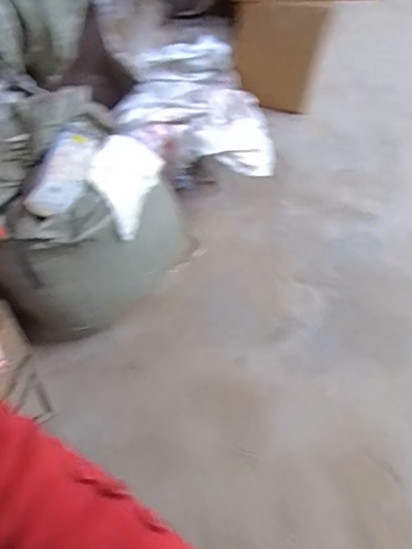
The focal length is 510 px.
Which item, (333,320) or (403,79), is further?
(403,79)

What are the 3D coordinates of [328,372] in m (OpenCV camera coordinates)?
(0.339, 0.269, 1.475)

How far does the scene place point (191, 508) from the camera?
1.319 meters

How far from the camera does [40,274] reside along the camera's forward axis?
1161 mm

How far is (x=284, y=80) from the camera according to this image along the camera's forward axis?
1.743 metres

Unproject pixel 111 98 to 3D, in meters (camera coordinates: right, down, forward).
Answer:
(-0.313, -0.582, 1.640)

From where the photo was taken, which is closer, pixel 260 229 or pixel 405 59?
pixel 260 229

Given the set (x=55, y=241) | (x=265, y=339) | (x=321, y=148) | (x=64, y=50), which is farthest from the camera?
(x=321, y=148)

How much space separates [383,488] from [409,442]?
184 millimetres

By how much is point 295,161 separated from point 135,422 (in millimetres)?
1012

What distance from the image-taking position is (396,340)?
5.161ft

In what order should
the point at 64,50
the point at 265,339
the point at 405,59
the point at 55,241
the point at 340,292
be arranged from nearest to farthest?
1. the point at 55,241
2. the point at 64,50
3. the point at 265,339
4. the point at 340,292
5. the point at 405,59

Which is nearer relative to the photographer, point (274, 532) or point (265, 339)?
point (274, 532)

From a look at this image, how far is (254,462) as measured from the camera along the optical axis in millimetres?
1376

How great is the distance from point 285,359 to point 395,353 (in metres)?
0.343

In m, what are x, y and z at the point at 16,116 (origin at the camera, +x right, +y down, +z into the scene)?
(-0.449, -0.375, 1.171)

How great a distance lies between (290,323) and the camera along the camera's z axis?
1.487 metres

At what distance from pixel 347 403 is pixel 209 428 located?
1.258 ft

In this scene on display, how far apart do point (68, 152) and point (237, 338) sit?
0.682 metres

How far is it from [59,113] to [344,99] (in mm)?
1139

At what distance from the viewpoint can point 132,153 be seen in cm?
126.2

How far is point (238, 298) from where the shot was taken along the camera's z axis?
148.7 cm

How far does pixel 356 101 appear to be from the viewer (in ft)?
6.184
